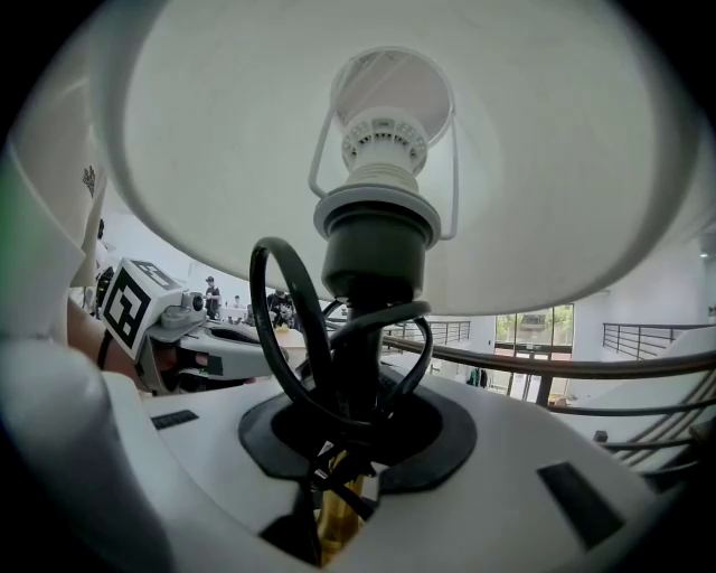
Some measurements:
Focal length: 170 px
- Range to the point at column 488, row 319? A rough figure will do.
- 261 in, roughly.
